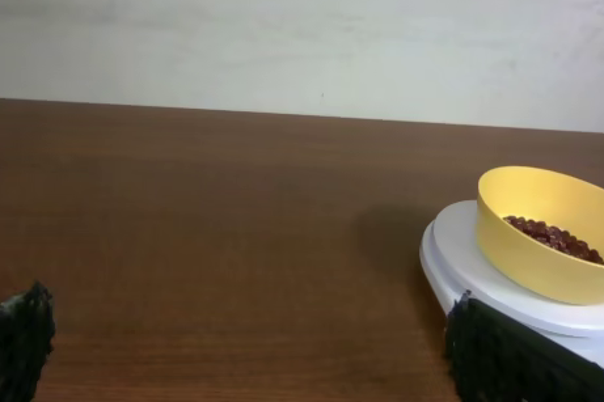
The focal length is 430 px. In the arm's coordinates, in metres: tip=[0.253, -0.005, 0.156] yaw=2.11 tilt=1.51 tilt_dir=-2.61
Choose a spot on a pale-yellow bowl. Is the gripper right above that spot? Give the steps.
Pale-yellow bowl: pixel (532, 193)
Spot straight below the gripper: below the image
Gap right in the image ≈ 0.237 m
Gap up in the image ≈ 0.229 m
Image right, in the arm's axes = (cos(yaw), sin(yaw)) = (cos(2.11), sin(2.11)) = (-0.513, 0.858)
Image up, in the arm's axes = (-sin(yaw), cos(yaw)) = (-0.858, -0.513)
Move = gap right * image right + gap up * image up = 0.237 * (-0.513, 0.858) + 0.229 * (-0.858, -0.513) = (-0.318, 0.086) m
Target = tip + move = (0.253, -0.005) + (-0.318, 0.086) = (-0.065, 0.081) m
Length of the move = sqrt((-0.318)^2 + 0.086^2) = 0.329 m
Lined up (within 0.02 m)? 0.329 >= 0.02, so no
